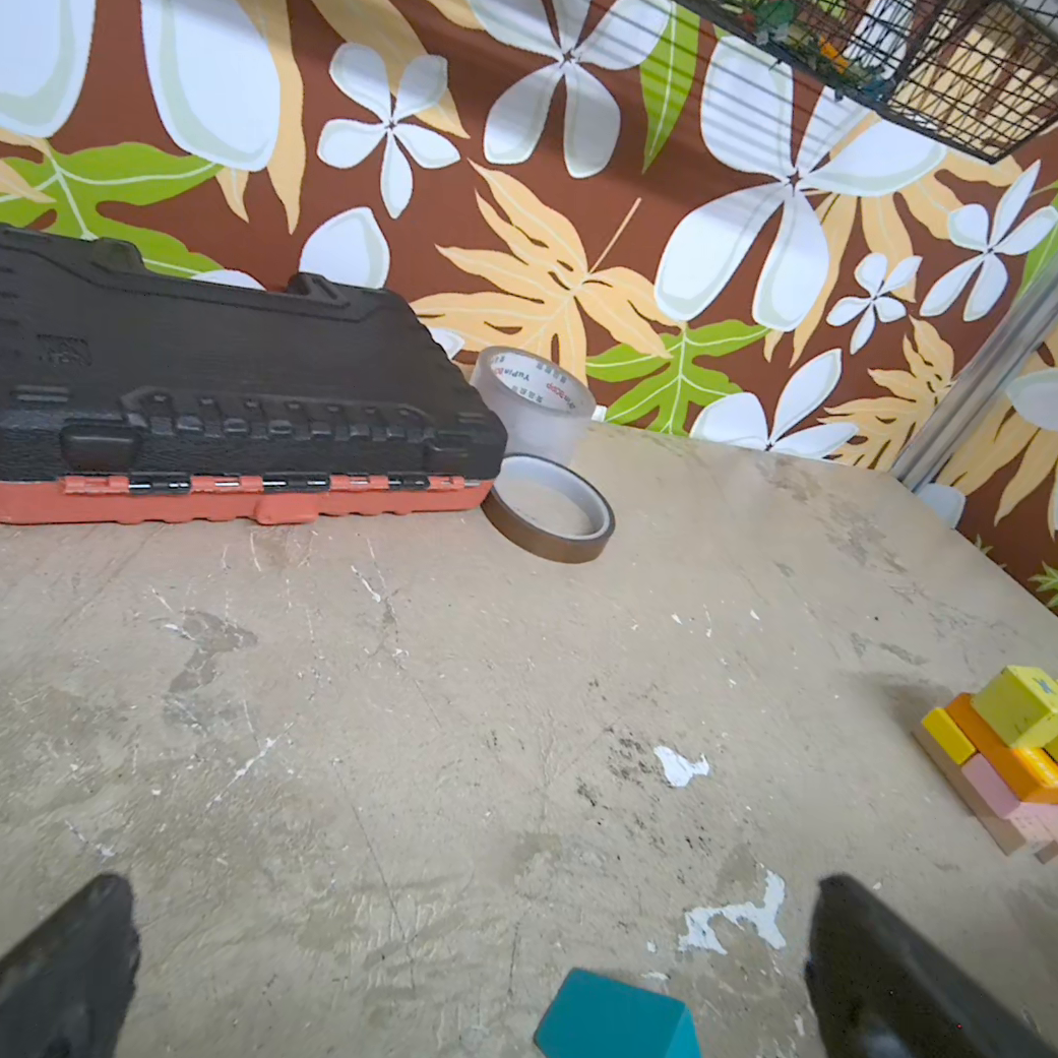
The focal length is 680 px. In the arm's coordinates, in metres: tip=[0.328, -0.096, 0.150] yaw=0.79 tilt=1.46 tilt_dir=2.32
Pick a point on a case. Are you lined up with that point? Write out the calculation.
Case: pixel (218, 391)
Spot straight below the gripper: below the picture
Offset right in the picture ~ -0.098 m
Offset up in the picture ~ 0.256 m
Picture right, in the arm's axes = (cos(yaw), sin(yaw)) = (cos(0.79), sin(0.79)) = (0.704, 0.710)
Picture up, in the arm's axes = (-sin(yaw), cos(yaw)) = (-0.710, 0.704)
Move = offset right * picture right + offset up * picture up = -0.098 * (0.704, 0.710) + 0.256 * (-0.710, 0.704) = (-0.251, 0.111) m
Goal = tip + move = (0.328, -0.096) + (-0.251, 0.111) = (0.077, 0.015) m
Length of the move = sqrt((-0.251)**2 + 0.111**2) = 0.274 m
Lined up (within 0.02 m)? 0.274 >= 0.02, so no
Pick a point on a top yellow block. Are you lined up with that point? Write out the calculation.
Top yellow block: pixel (1020, 704)
Spot straight below the gripper: below the picture
Offset right in the picture ~ 0.333 m
Offset up in the picture ~ 0.196 m
Picture right, in the arm's axes = (cos(yaw), sin(yaw)) = (cos(0.79), sin(0.79)) = (0.704, 0.710)
Picture up, in the arm's axes = (-sin(yaw), cos(yaw)) = (-0.710, 0.704)
Move = offset right * picture right + offset up * picture up = 0.333 * (0.704, 0.710) + 0.196 * (-0.710, 0.704) = (0.095, 0.374) m
Goal = tip + move = (0.328, -0.096) + (0.095, 0.374) = (0.423, 0.278) m
Length of the move = sqrt(0.095**2 + 0.374**2) = 0.386 m
Lined up (within 0.02 m)? 0.386 >= 0.02, so no
